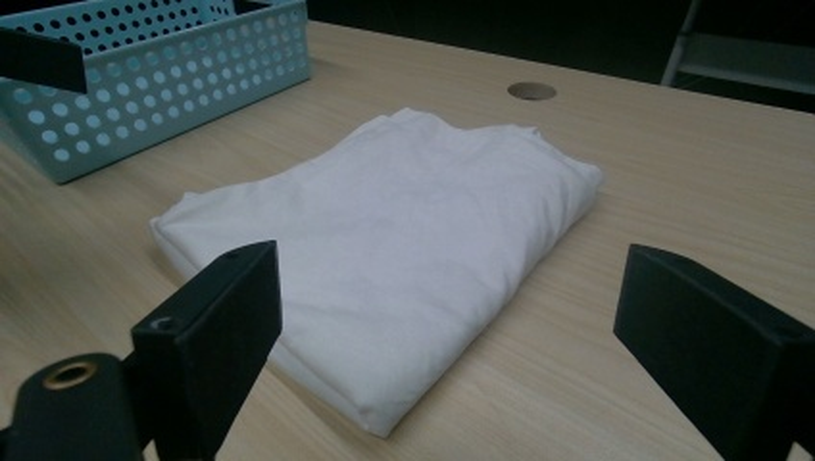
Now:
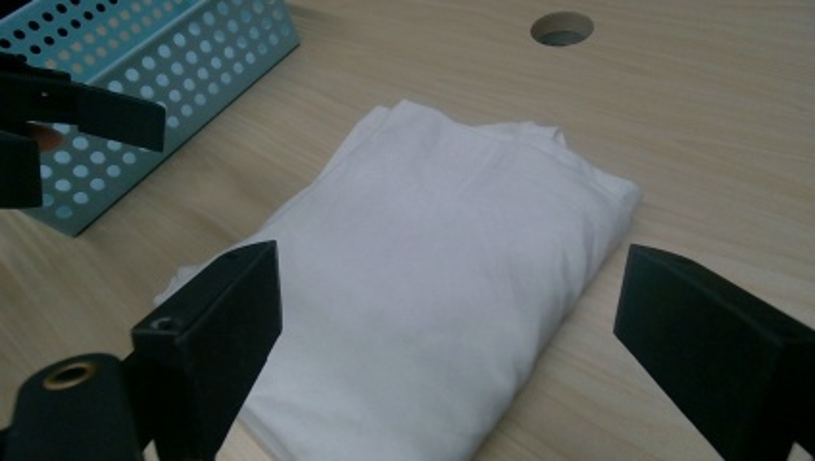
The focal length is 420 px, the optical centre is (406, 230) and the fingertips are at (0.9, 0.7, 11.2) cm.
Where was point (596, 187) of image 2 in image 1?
[569, 163]
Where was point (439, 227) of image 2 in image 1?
[436, 185]
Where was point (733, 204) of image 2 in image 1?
[673, 198]
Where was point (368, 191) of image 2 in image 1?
[372, 158]
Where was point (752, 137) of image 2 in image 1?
[682, 162]
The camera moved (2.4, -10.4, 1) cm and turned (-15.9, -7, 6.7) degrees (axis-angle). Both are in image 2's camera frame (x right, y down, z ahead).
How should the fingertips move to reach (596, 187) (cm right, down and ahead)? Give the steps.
In image 1: (569, 163)
Lens distortion: small
Without the rotation = (569, 163) rotated by (15.9, 7, -6.7) degrees = (634, 0)
Parallax in y = 0 - 187 = -187 px
Pixels from centre = 0 - 230 = -230 px
Depth = (focal length · move down - pixels from centre · move ahead) / parallax = (420 · (-10.4) - (-230) · 1) / (-187) = (-4368 - (-230)) / (-187) = -4138 / (-187) = 22.1 cm
Right of the camera = (x - centre x) · depth / focal length = (596 - 406) · 22.1 / 420 = 10.0 cm
Down from the camera = (y - centre y) · depth / focal length = (187 - 230) · 22.1 / 420 = -2.3 cm
Offset = (right, down, depth) - fingertips = (10.0, -2.3, 22.1) - (0.9, 0.7, 11.2) = (9.1, -3.0, 10.9) cm
Is that point where the fingertips would close? no
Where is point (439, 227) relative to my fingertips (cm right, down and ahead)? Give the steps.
In image 1: (436, 185)
Lens distortion: small
Without the rotation = (436, 185) rotated by (15.9, 7, -6.7) degrees = (479, 52)
Parallax in y = 52 - 227 = -175 px
Pixels from centre = 52 - 230 = -178 px
Depth = (focal length · move down - pixels from centre · move ahead) / parallax = (420 · (-10.4) - (-178) · 1) / (-175) = (-4368 - (-178)) / (-175) = -4190 / (-175) = 23.9 cm
Right of the camera = (x - centre x) · depth / focal length = (439 - 406) · 23.9 / 420 = 1.9 cm
Down from the camera = (y - centre y) · depth / focal length = (227 - 230) · 23.9 / 420 = -0.2 cm
Offset = (right, down, depth) - fingertips = (1.9, -0.2, 23.9) - (0.9, 0.7, 11.2) = (1.0, -0.9, 12.7) cm
Is that point where the fingertips would close? no
